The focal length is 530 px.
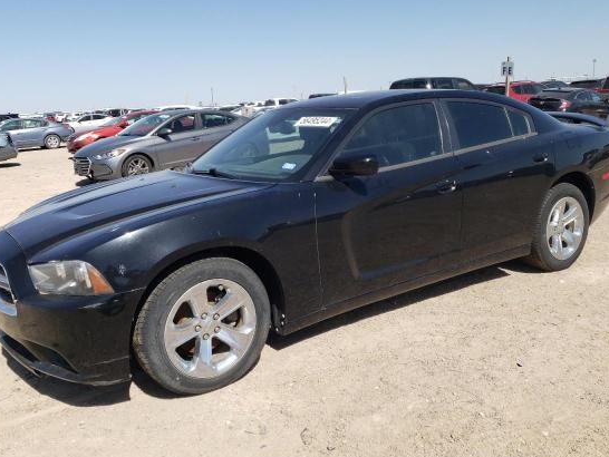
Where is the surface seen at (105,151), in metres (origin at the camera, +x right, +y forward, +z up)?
(-4.01, 10.65, 1.56)

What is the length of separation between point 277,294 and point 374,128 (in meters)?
1.29

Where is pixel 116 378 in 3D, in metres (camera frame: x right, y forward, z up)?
(-0.95, 2.68, -0.76)

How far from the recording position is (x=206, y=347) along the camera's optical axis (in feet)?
9.58

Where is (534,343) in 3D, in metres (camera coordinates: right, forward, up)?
(1.44, 3.39, -0.72)

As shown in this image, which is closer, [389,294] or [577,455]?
[577,455]

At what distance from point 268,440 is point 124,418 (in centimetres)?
79

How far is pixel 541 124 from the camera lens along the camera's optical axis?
440cm

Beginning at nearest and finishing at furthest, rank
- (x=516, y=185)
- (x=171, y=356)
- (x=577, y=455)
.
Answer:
(x=577, y=455)
(x=171, y=356)
(x=516, y=185)

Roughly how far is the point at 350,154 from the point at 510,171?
1.44 meters

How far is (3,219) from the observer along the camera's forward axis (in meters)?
8.02

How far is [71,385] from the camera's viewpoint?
3.12 metres

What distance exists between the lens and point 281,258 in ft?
9.98

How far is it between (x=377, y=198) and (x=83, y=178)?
35.2 feet

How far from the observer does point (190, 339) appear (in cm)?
286

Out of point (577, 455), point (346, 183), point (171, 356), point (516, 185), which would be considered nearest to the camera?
point (577, 455)

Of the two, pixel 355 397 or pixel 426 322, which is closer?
pixel 355 397

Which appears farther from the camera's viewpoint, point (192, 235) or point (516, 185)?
point (516, 185)

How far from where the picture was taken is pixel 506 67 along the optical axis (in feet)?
63.1

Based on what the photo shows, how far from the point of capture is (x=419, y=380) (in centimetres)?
301

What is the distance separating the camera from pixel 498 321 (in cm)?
371

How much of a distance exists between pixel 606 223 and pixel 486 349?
12.3ft

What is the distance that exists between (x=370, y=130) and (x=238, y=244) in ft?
4.13
